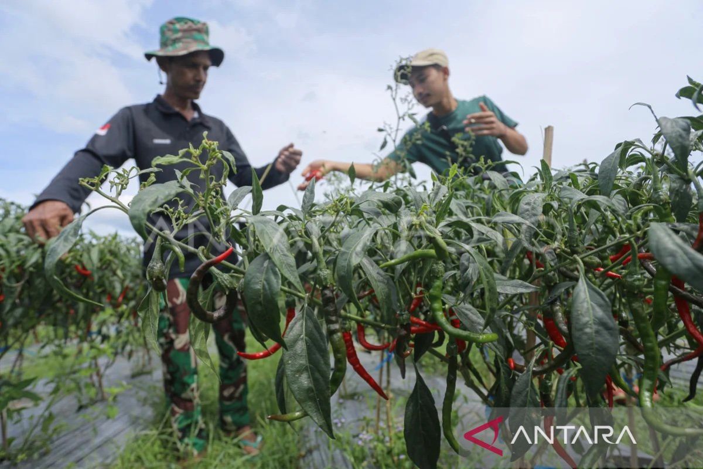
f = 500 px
Q: What's the camera's distance to the camouflage bucket hat at (186, 40)? [m]
A: ~1.95 metres
Q: which one closer to camera, the spot at (105, 148) or the spot at (270, 276)?
A: the spot at (270, 276)
Q: For this image, determine the depth of the camouflage trousers at (187, 369). [m]
A: ~1.78 metres
Q: Distance of the camouflage bucket hat at (186, 40) relative to the camouflage trousers at (187, 369)? [m]
A: ~1.26 metres
